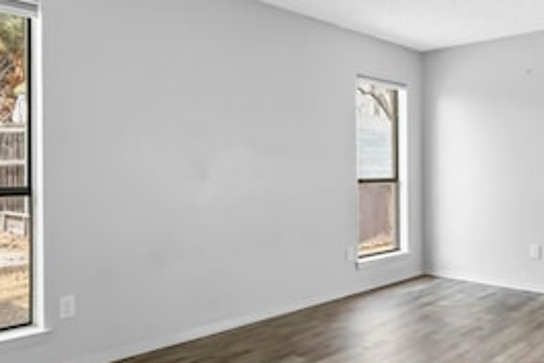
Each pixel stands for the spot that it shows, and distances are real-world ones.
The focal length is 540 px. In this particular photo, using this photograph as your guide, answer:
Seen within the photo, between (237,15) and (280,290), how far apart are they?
84.4 inches

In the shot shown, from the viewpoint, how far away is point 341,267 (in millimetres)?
4863

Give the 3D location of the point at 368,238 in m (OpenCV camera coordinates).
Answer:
(1.01, 0.58, 5.40)

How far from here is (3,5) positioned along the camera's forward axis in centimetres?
310

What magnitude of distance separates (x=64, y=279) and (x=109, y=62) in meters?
1.29

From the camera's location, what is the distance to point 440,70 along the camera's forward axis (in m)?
5.58

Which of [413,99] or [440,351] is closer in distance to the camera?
[440,351]

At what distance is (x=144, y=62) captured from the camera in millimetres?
3563

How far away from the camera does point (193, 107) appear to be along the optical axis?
381cm

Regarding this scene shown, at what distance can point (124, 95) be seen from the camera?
3.48 metres

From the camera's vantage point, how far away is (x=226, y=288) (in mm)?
4020

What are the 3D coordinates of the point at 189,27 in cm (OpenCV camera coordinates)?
(-52, -105, 378)

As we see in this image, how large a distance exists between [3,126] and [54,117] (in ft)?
0.82

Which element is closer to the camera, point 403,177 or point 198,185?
point 198,185

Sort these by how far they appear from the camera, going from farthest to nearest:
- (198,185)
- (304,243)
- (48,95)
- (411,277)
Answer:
(411,277)
(304,243)
(198,185)
(48,95)

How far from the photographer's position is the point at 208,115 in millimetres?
3886

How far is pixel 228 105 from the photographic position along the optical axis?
4000mm

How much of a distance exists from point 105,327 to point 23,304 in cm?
46

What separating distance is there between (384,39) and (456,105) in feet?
3.37

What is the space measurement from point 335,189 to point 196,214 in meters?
1.46

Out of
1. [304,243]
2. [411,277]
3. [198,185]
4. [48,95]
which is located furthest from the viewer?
[411,277]

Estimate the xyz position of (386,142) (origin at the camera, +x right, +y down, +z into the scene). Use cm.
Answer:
(125, -42, 561)
